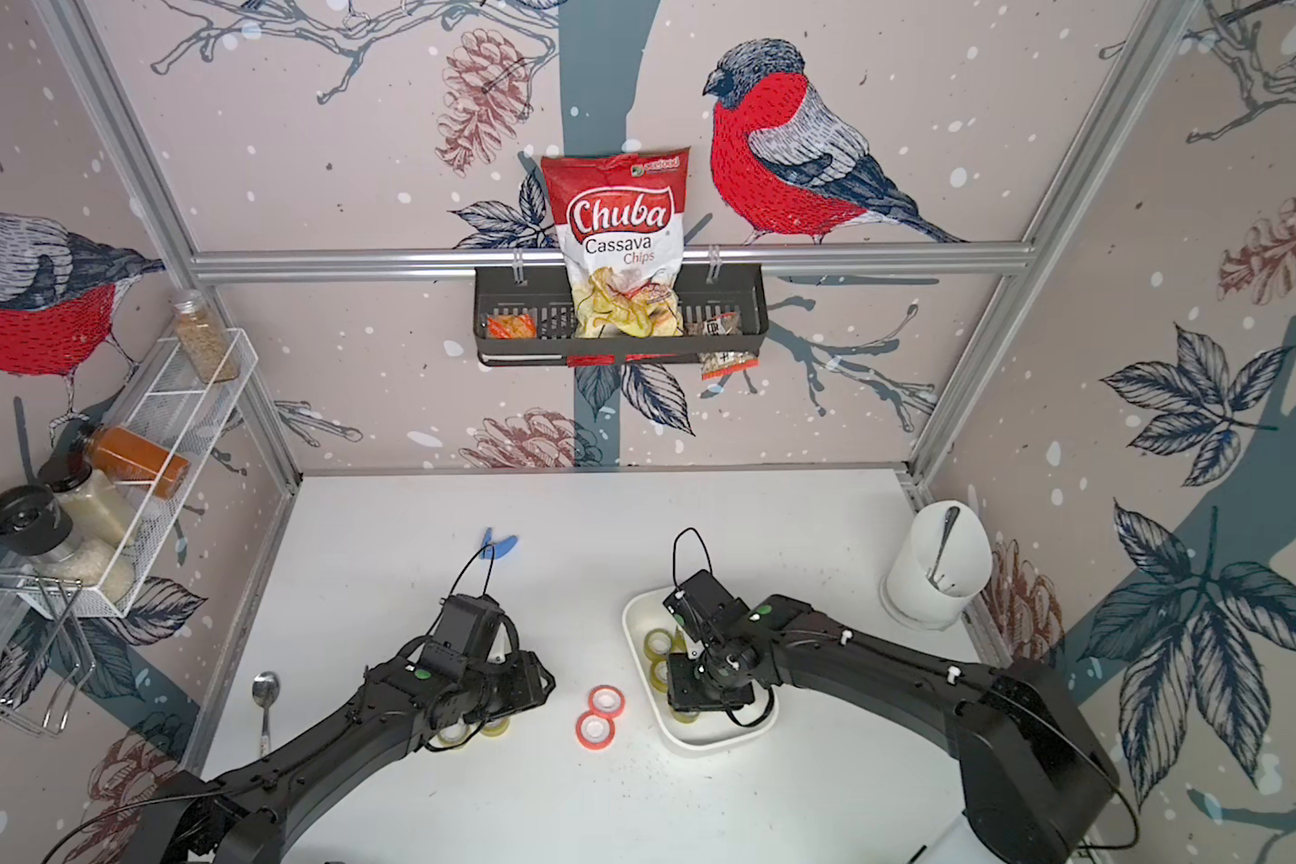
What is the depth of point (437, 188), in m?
0.893
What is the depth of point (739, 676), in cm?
65.7
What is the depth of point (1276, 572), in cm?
64.6
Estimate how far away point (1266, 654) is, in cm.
65.6
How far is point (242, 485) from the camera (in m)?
1.121
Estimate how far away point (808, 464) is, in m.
1.272
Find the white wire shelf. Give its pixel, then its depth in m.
(150, 461), 0.733 m
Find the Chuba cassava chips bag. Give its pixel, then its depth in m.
(619, 216), 0.817 m
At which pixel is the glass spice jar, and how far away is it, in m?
(205, 346), 0.865 m
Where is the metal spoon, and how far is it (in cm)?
(266, 688), 94.0 cm
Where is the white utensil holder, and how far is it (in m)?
(944, 559), 0.974 m
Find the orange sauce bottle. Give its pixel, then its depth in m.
(119, 455), 0.722 m
